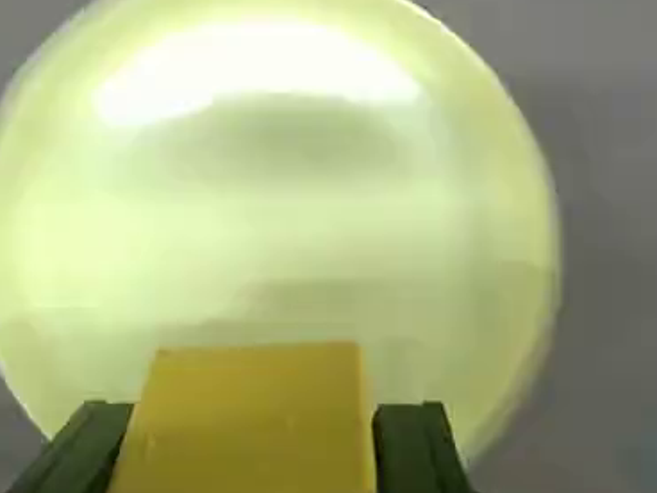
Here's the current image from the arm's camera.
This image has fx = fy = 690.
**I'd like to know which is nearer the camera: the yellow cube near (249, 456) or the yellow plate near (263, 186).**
the yellow cube

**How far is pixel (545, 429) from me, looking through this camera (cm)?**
25.6 centimeters

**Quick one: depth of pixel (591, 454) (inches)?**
10.2 inches

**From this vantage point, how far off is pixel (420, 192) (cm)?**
23.1 centimeters

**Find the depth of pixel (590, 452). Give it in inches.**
10.2 inches

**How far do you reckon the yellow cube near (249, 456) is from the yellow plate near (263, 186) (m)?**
0.122 meters

